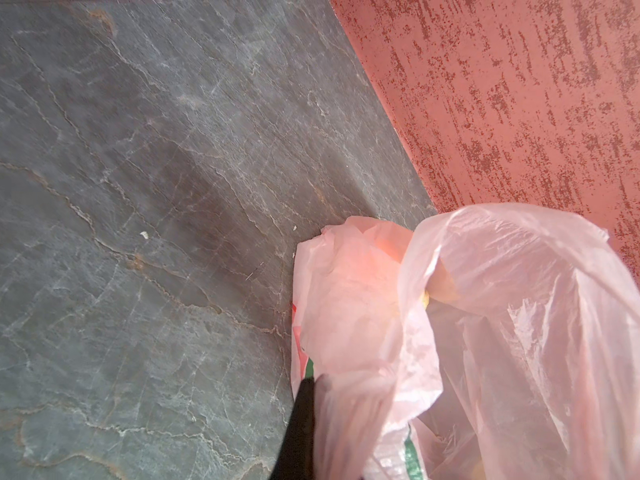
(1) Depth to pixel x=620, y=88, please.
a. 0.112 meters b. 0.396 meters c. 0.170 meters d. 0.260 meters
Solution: b
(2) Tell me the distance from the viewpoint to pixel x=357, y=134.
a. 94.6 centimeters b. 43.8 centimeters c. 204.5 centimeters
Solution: b
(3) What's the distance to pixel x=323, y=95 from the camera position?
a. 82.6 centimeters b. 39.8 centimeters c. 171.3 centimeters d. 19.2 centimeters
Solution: b
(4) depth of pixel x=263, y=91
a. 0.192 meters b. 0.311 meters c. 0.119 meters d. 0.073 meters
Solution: b
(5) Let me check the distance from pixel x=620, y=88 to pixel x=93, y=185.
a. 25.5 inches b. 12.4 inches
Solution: a
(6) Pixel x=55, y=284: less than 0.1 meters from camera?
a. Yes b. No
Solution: b
